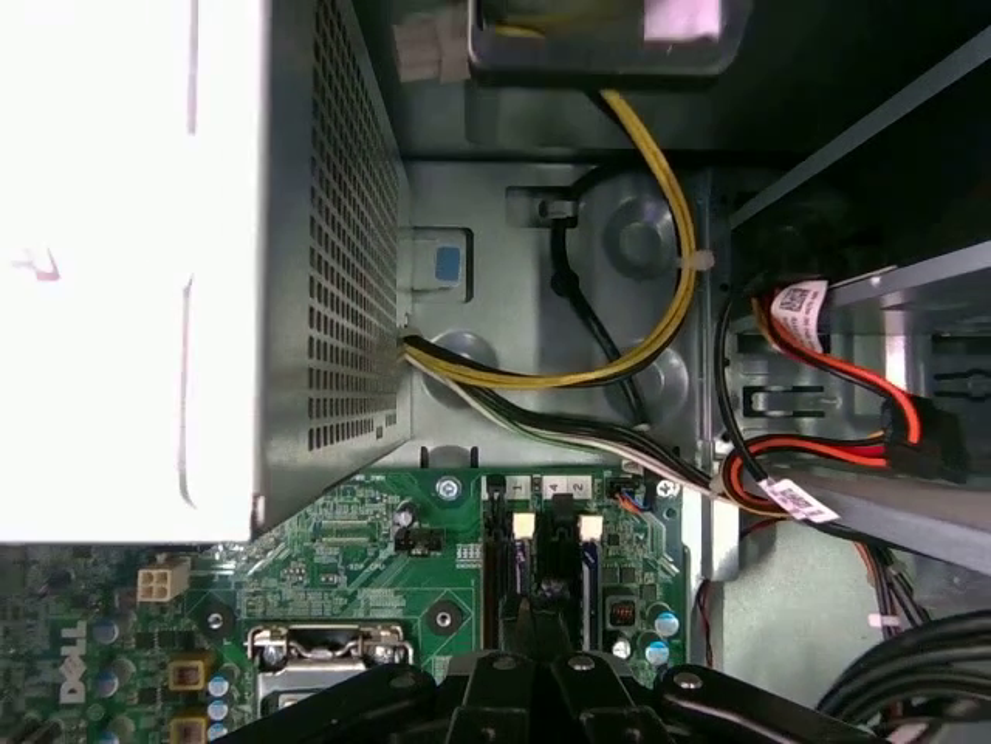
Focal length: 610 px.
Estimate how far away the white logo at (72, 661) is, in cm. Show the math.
Actual size: about 2.4 cm
Edges: (72, 628), (72, 702)
Size in the image = 702 - 628 = 74 px
Depth = focal length * actual size / size in the image = 610 * 2.4 / 74 = 19.8 cm
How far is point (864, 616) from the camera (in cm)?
22.6
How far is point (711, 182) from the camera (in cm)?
21.5
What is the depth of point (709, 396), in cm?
21.5
